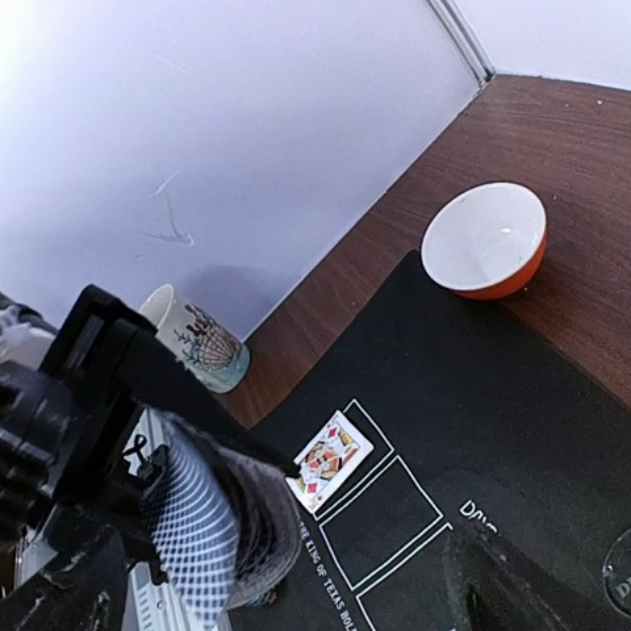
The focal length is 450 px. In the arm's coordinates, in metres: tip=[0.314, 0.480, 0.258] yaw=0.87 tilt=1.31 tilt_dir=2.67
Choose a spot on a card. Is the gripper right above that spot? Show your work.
Card: pixel (338, 450)
Going straight down, the gripper lands at: (523, 601)
Offset right in the image ≈ -0.128 m
Offset up in the image ≈ 0.172 m
Image right, in the arm's axes = (cos(yaw), sin(yaw)) = (cos(0.87), sin(0.87)) = (0.645, 0.764)
Image up, in the arm's axes = (-sin(yaw), cos(yaw)) = (-0.764, 0.645)
Move = offset right * image right + offset up * image up = -0.128 * (0.645, 0.764) + 0.172 * (-0.764, 0.645) = (-0.214, 0.013) m
New position = tip + move = (0.314, 0.480) + (-0.214, 0.013) = (0.100, 0.493) m
Length of the move = sqrt((-0.214)^2 + 0.013^2) = 0.214 m
Lined up (within 0.02 m)? 0.214 >= 0.02, so no
